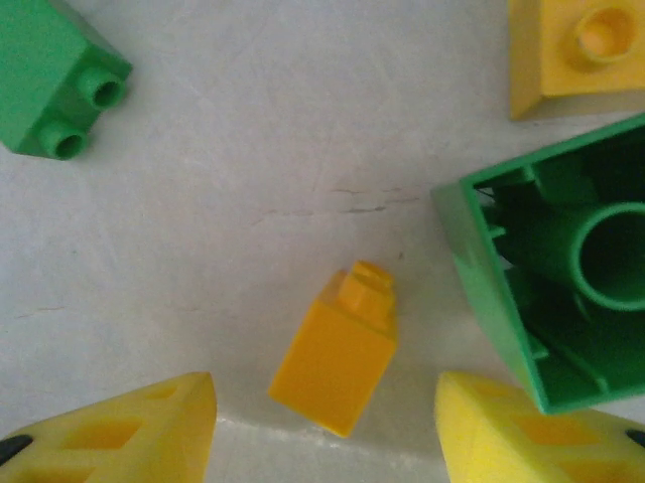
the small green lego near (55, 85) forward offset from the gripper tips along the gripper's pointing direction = 2.4 centimetres
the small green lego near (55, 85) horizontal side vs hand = left
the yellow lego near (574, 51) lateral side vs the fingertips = right
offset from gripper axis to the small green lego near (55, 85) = 5.9 centimetres to the left / 6.6 centimetres up
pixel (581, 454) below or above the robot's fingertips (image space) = below
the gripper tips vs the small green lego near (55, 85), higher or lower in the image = lower
